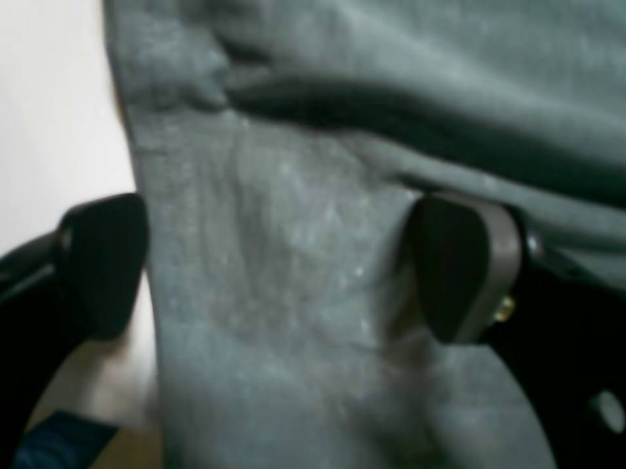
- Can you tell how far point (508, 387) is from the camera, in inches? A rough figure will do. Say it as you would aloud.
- four inches
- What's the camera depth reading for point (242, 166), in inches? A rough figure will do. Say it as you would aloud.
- four inches
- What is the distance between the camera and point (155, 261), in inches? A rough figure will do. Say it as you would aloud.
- four inches
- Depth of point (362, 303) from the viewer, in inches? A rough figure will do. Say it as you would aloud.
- four inches
